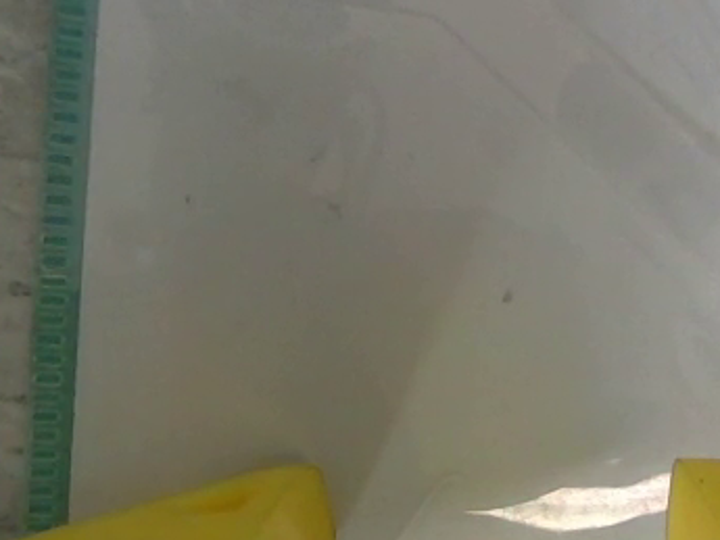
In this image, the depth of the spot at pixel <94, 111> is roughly 8.2 cm.
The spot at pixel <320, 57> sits 8.3 cm from the camera.
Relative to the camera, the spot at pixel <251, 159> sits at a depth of 8.5 cm.
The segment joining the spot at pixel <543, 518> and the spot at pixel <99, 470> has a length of 5.1 cm.
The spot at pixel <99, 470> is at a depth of 9.1 cm.
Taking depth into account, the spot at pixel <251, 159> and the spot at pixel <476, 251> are 2.6 cm apart.
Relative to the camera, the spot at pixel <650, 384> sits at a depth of 9.9 cm.
